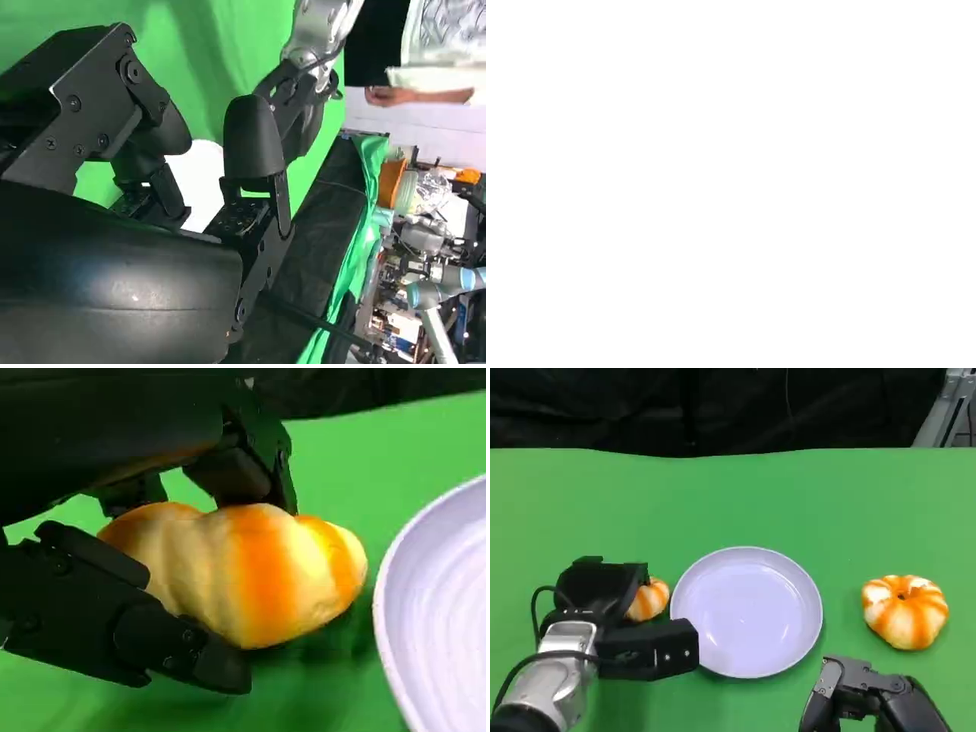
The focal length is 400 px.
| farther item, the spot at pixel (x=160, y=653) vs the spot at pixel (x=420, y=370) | The spot at pixel (x=420, y=370). |
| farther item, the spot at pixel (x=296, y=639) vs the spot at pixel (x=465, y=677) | The spot at pixel (x=296, y=639). |
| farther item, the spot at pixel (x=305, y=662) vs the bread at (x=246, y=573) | The spot at pixel (x=305, y=662). |
